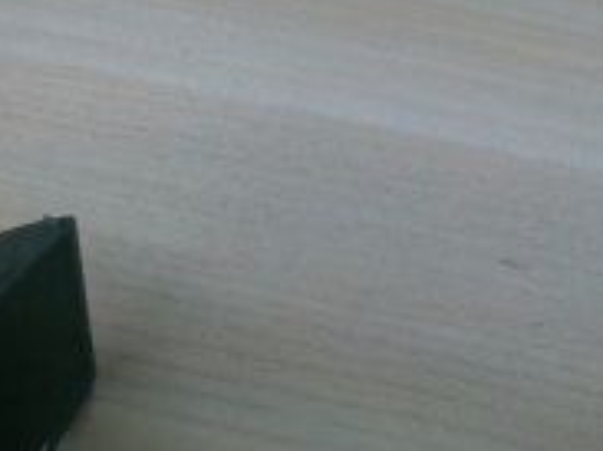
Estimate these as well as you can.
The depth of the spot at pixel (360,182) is 112 mm.
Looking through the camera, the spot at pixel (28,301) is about 75 mm away.
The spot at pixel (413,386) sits 98 mm from the camera.
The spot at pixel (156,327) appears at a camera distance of 105 mm.
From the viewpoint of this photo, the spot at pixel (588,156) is 110 mm away.
